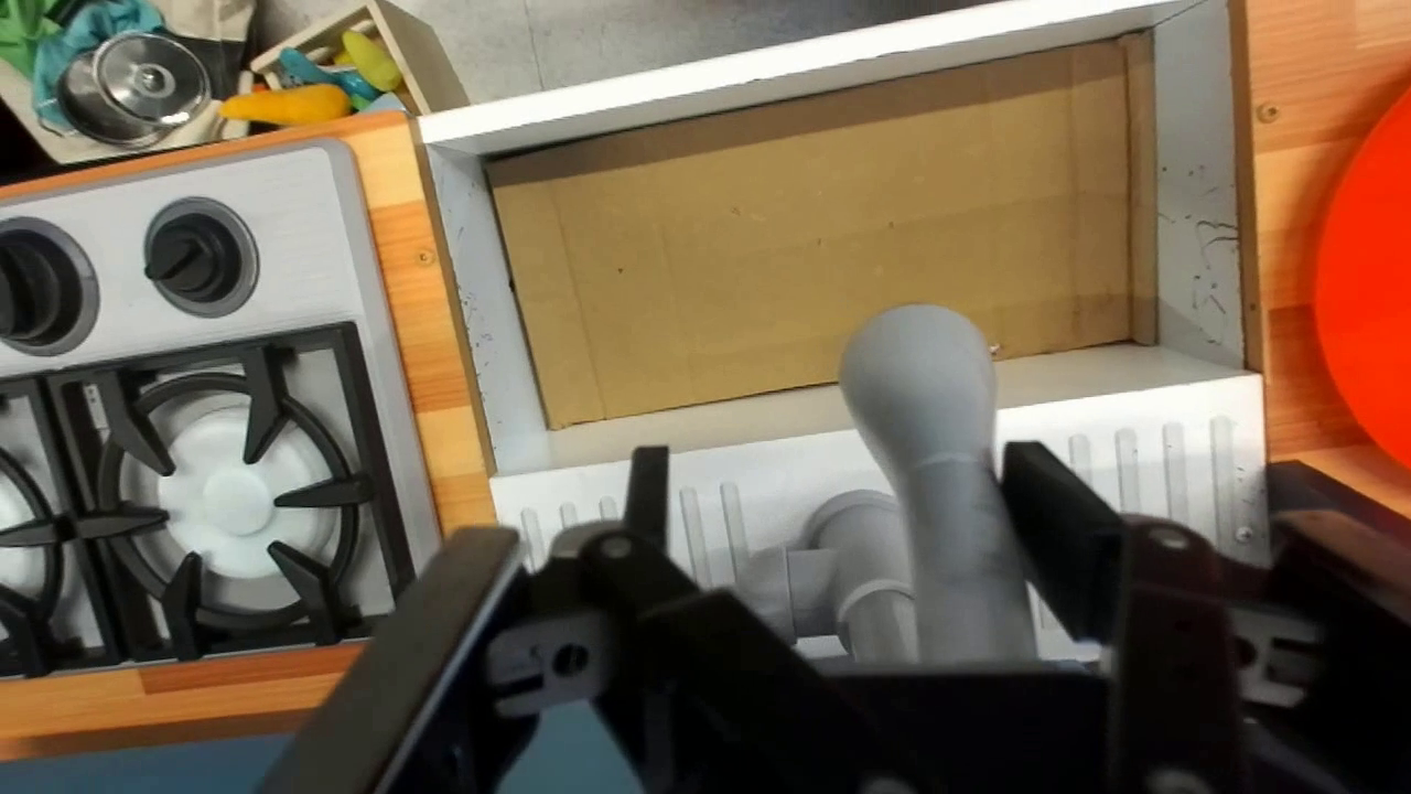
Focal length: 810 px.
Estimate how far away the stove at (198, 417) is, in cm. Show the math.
Real span: about 21.1 cm
Endpoints: (170, 168), (225, 652)
Apparent span = sqrt((225 - 170)^2 + (652 - 168)^2) = 487 px
Distance from the camera = focal length * real span / apparent span = 810 * 21.1 / 487 = 35.1 cm
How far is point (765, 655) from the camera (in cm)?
8.9
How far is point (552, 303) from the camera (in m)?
0.438
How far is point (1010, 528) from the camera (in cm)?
15.8
